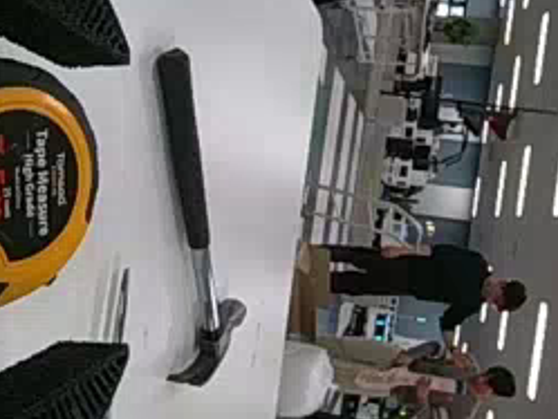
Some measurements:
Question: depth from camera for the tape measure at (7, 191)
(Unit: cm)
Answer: ~14.9 centimeters

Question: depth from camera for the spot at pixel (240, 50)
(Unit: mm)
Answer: ~404 millimeters

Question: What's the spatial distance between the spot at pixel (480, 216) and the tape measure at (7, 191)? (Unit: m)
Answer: ~11.440 meters

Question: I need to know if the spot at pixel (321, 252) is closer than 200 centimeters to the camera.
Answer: no

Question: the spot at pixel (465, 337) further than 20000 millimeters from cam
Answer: no

